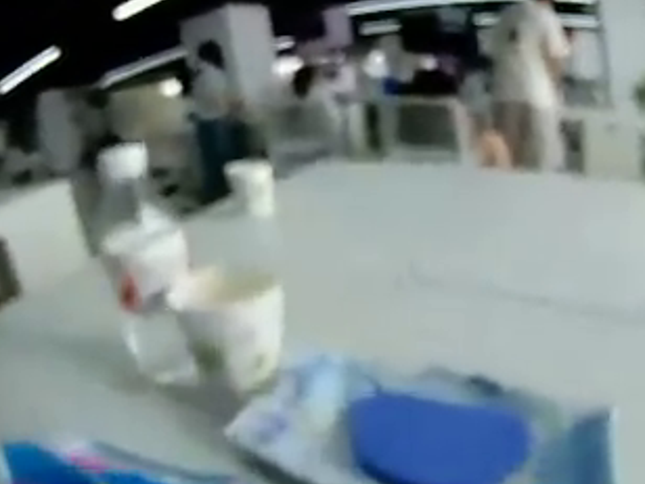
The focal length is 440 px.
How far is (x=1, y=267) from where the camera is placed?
155.1cm

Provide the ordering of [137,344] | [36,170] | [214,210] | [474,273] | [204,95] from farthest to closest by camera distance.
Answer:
[36,170]
[204,95]
[214,210]
[474,273]
[137,344]

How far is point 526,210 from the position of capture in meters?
0.634

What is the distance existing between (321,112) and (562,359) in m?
2.779

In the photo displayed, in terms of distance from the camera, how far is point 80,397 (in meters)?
0.293

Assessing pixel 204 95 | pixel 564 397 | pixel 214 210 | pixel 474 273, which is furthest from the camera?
pixel 204 95

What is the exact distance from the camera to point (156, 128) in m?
4.461

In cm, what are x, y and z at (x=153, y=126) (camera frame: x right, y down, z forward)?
(-176.7, -129.8, 449.6)

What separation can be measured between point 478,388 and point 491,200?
0.494 metres

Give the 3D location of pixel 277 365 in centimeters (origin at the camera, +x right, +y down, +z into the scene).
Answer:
(-2.8, 8.0, 28.2)

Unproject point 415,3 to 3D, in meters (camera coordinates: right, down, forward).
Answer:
(1.179, -2.730, 4.533)

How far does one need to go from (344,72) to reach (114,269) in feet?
11.049

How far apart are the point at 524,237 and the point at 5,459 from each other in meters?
0.568

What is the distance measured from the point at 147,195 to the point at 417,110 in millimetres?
2035

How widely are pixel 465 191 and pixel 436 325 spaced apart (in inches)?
18.13

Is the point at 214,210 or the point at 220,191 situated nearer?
the point at 214,210

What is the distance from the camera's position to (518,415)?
232 mm

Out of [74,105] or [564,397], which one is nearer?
[564,397]

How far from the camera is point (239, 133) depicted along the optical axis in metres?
3.378

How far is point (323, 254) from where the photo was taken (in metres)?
0.531

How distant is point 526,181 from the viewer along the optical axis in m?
0.811

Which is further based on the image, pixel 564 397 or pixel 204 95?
pixel 204 95

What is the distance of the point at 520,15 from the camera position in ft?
6.803
